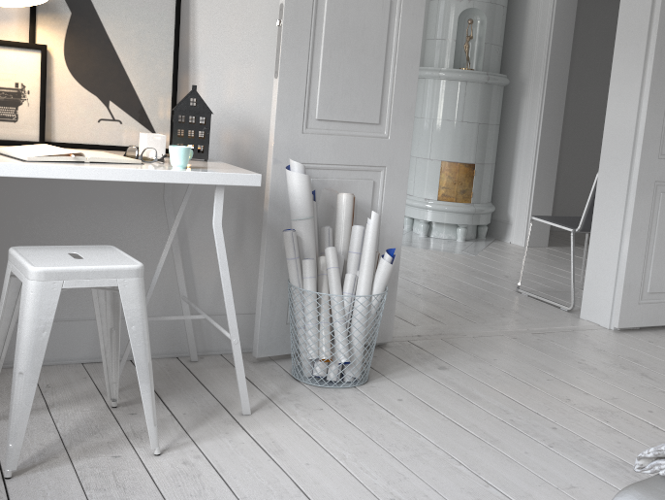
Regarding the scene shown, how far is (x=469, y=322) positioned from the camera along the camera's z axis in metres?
4.23

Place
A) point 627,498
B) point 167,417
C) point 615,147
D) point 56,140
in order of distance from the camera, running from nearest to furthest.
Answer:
point 627,498
point 167,417
point 56,140
point 615,147

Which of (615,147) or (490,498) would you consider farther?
(615,147)

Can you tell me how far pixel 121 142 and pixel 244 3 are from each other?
0.70 metres

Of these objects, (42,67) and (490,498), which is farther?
(42,67)

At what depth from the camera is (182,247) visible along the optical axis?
3259 mm

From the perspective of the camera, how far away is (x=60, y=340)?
313 cm

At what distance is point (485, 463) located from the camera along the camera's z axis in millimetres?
2550

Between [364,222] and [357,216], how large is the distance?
0.16ft

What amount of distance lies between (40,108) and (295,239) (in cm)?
96

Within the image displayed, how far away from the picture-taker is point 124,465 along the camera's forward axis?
2.36 m

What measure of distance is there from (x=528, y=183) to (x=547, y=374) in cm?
351

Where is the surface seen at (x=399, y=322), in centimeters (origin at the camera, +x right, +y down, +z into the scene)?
(32, 35, 412)

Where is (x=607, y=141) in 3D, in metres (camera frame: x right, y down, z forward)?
(1.41, -0.56, 4.32)

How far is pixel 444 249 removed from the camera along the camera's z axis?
6.38 m

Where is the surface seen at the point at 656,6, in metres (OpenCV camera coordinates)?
(1.55, -1.17, 4.01)

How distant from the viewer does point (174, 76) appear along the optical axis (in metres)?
3.04

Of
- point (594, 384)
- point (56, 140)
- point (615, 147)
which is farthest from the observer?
point (615, 147)

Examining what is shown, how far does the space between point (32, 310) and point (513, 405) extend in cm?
169

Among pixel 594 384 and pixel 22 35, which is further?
pixel 594 384

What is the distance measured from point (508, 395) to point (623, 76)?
193 centimetres

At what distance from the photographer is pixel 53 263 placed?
2297mm

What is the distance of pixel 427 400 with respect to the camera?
3059 millimetres
